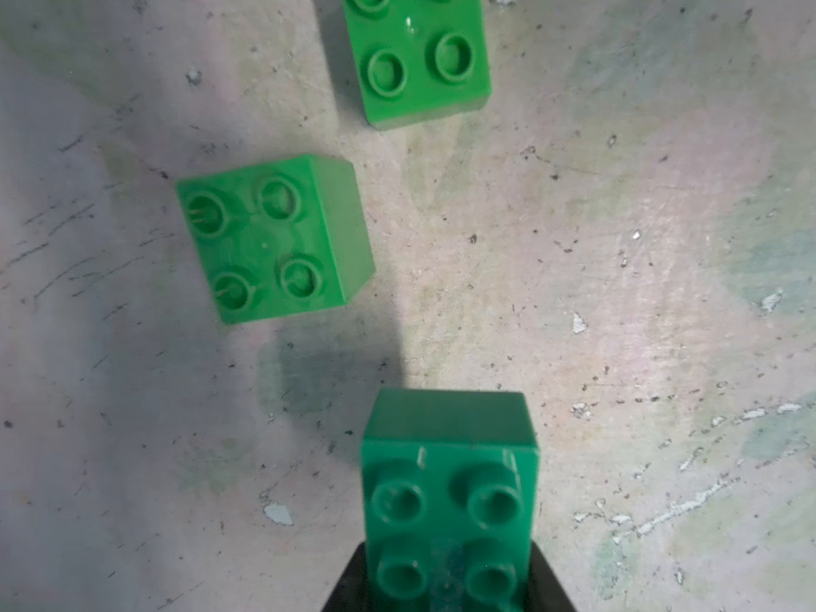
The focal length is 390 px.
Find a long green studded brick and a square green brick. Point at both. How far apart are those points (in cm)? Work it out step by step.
Long green studded brick: at (449, 445), depth: about 7.0 cm
Square green brick: at (273, 218), depth: about 8.2 cm
Offset across the image: about 5.4 cm
Depth offset = 8.2 - 7.0 = 1.2 cm
Distance = sqrt(offset across the image^2 + depth offset^2) = sqrt(5.4^2 + 1.2^2) = 5.5 cm
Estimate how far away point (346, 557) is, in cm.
16.3
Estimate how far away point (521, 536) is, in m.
0.074
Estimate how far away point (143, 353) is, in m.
0.136
